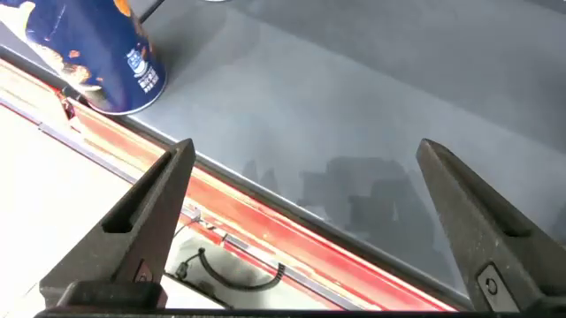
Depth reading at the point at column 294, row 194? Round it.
The camera is 8 in from the point at column 294, row 194.

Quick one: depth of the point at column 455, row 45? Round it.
I'd say 10 in.

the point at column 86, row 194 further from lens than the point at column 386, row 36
yes

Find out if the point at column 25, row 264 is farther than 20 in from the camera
yes

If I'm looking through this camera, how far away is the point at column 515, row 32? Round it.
It's roughly 11 in from the lens.

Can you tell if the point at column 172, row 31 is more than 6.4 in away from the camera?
yes

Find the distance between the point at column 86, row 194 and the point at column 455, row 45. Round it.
Just about 48 in.

